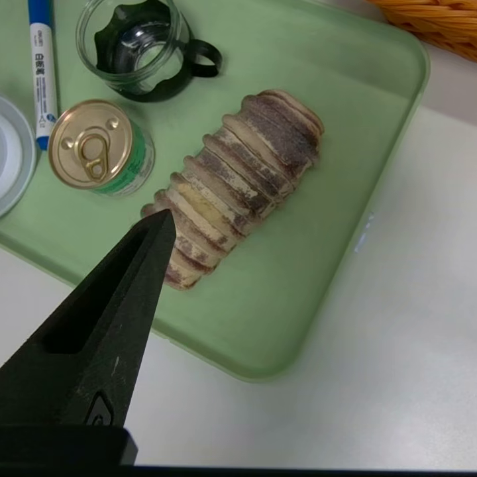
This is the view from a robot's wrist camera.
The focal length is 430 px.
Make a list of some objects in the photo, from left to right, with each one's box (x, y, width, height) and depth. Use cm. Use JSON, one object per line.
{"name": "blue white marker", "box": [28, 0, 30, 150], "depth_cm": 34.6}
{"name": "small tin can", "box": [48, 99, 106, 98], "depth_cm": 30.4}
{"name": "glass cup", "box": [76, 0, 146, 102], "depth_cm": 34.2}
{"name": "brown striped bread", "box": [141, 90, 184, 200], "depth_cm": 27.4}

